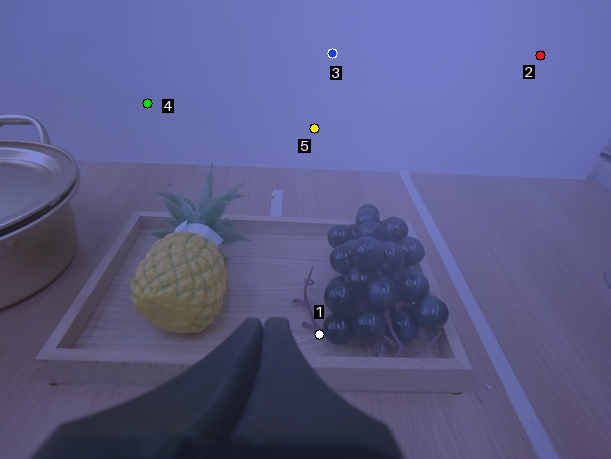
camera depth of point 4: 17.1 inches.
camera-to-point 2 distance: 16.3 inches.
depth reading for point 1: 10.3 inches.
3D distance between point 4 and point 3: 8.8 inches.
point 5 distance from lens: 18.0 inches.
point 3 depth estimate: 16.0 inches.
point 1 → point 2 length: 15.9 inches.
